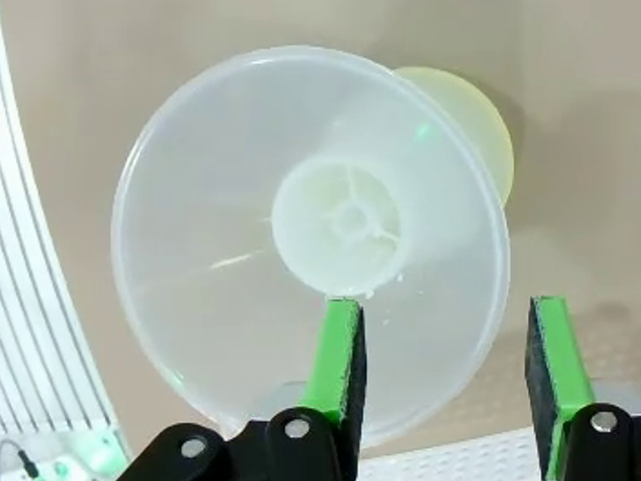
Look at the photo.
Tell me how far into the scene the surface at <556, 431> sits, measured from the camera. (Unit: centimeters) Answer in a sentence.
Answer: The camera is 10.8 cm from the surface at <556, 431>.
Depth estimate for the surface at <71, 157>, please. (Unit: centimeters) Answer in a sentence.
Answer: It's about 43.0 cm away.
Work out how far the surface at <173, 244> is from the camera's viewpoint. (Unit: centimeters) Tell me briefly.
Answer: 17.5 cm or so.
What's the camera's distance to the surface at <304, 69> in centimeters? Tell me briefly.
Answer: 15.5 cm, roughly.
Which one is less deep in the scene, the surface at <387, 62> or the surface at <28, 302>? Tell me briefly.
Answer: The surface at <387, 62>, it seems.
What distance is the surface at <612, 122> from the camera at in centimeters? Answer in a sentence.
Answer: I'd say 32.4 cm.
